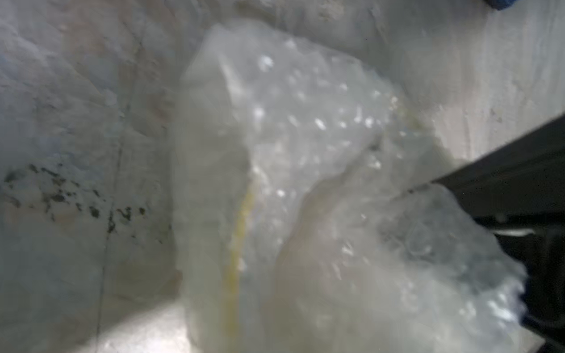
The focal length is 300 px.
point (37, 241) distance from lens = 10.3 cm.
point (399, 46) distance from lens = 19.0 cm.
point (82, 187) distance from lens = 10.9 cm.
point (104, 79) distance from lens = 11.2 cm.
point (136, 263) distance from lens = 11.7 cm.
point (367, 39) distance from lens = 17.6 cm.
